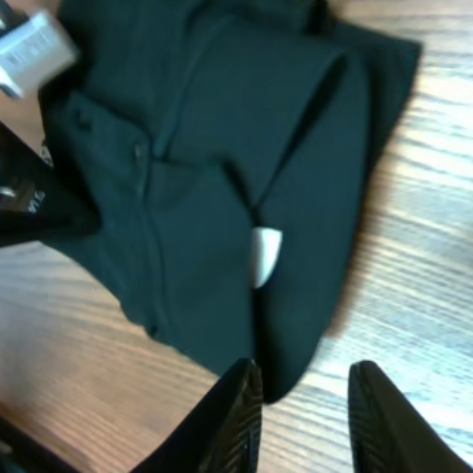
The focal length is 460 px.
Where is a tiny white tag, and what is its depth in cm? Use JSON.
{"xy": [267, 236], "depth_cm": 23.2}
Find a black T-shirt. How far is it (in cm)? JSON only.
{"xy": [219, 115], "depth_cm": 22.3}
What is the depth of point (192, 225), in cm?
23.9
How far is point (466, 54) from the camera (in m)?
0.208
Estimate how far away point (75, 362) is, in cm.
38.0
